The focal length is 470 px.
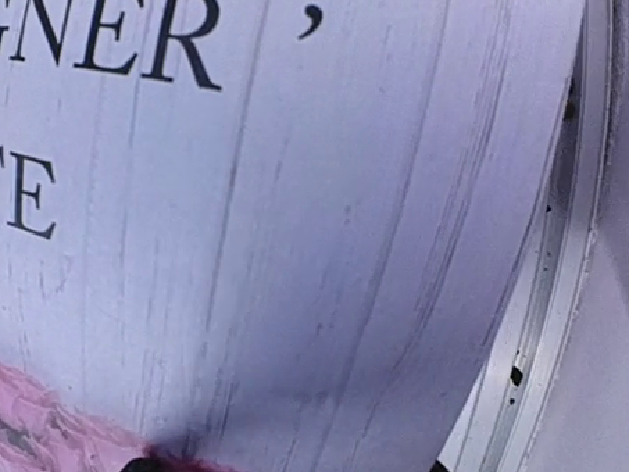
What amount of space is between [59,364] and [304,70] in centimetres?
7.4

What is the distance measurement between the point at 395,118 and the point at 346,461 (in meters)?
0.060

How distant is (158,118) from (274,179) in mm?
20

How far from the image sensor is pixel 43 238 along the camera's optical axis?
0.076 metres

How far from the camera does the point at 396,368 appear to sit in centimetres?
7.4

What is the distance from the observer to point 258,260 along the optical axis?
0.072 m

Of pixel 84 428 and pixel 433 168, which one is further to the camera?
pixel 84 428

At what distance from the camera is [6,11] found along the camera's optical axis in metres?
0.065

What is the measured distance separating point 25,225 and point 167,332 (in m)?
0.034

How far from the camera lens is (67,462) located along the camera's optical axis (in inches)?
3.64

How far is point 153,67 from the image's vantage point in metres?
0.064

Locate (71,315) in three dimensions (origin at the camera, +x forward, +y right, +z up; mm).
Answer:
(80, -46, -15)

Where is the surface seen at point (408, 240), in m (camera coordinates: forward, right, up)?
(0.068, 0.014, -0.001)

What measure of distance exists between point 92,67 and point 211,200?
29 mm

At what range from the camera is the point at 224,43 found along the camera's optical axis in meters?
0.062

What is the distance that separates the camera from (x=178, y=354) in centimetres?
7.9

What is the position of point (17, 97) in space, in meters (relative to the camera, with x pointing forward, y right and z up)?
(0.069, -0.052, 0.025)

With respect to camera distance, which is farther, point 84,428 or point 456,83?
point 84,428

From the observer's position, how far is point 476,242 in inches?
2.62

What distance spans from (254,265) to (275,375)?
1.9 cm
